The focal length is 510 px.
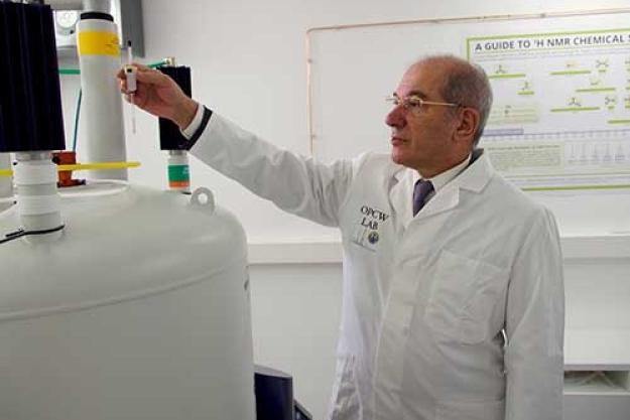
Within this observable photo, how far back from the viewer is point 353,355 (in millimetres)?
1249

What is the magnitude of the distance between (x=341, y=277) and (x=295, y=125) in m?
0.64

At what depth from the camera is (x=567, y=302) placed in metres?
2.02

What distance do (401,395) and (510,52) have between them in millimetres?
1382

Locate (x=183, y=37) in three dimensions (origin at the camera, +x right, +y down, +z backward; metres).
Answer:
(-0.52, -0.68, -2.04)

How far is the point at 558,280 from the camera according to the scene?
111 centimetres

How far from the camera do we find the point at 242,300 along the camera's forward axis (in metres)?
0.80

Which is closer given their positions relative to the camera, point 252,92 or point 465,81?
point 465,81

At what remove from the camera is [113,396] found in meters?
0.60

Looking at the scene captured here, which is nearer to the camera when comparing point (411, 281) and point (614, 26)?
point (411, 281)

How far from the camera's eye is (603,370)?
1.73 meters

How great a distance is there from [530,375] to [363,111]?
1211mm

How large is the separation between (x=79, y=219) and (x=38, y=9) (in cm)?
25

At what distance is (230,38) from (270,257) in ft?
2.88

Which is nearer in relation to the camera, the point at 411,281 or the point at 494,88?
the point at 411,281

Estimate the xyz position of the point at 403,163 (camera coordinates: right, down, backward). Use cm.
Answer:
(20, -10, -116)

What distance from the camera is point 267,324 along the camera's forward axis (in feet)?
7.00

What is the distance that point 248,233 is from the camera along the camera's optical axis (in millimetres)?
2127

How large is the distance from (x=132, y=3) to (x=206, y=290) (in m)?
1.61

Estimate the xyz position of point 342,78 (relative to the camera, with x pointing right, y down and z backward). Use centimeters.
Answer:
(11, -51, -200)

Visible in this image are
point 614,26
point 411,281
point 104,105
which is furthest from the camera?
point 614,26

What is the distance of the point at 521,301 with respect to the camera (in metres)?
1.10

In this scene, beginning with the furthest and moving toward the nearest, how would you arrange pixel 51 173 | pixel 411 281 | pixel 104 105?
pixel 411 281 → pixel 104 105 → pixel 51 173
